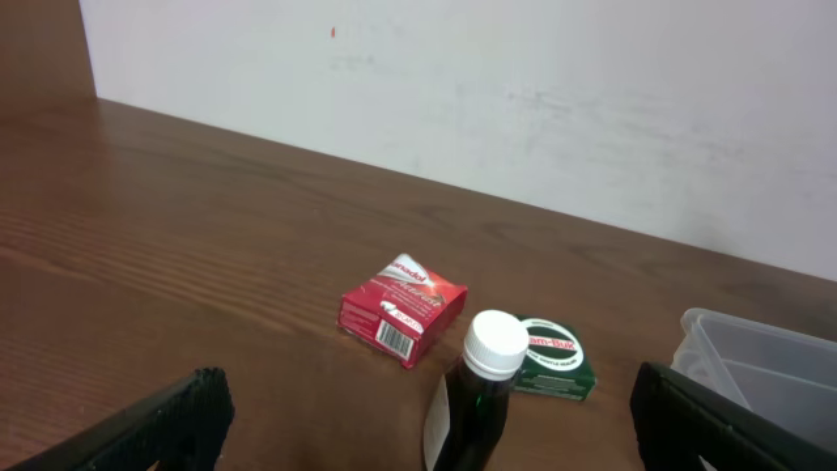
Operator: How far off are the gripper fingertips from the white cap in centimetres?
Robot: 11.6 cm
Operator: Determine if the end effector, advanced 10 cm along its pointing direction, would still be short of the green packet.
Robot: yes
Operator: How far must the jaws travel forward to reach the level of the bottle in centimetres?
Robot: 8.4 cm
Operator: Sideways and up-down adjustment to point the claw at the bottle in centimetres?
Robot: 2.3 cm right and 10.4 cm down
